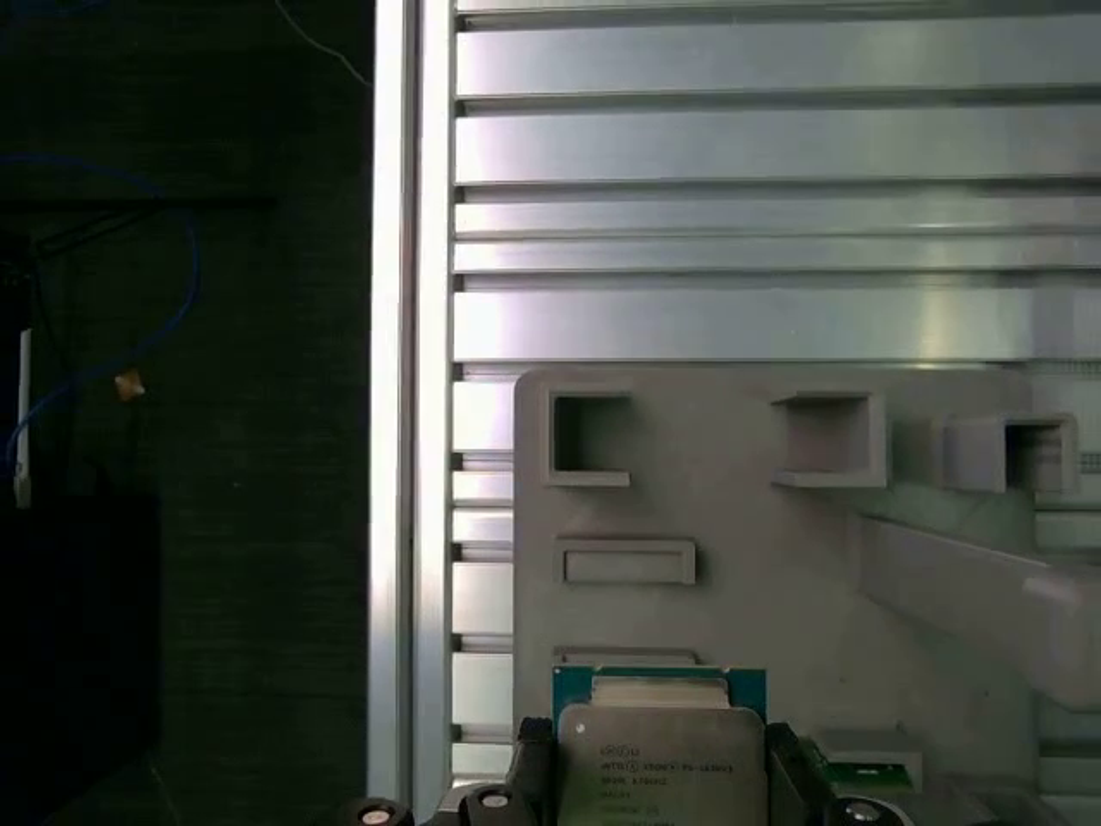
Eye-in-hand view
Give me the width of the shallow rectangular pocket, please. Roughly is fine.
From the image, the width of the shallow rectangular pocket is estimated at 18 millimeters.

Next, the distance between the cpu at (663, 758) and the shallow rectangular pocket at (627, 561). Roughly is fine.
Between the cpu and the shallow rectangular pocket, the distance is 163 millimeters.

Length of the shallow rectangular pocket (longest side)? Roughly is fine.
From one end to the other, the shallow rectangular pocket is roughly 56 millimeters.

Which has the lower depth value, the cpu or the grey fixture plate?
Between the cpu and the grey fixture plate, the lens is nearest to the cpu.

Estimate the distance from the camera to the shallow rectangular pocket. Roughly is fine.
The picture puts the shallow rectangular pocket at a depth of 278 millimeters.

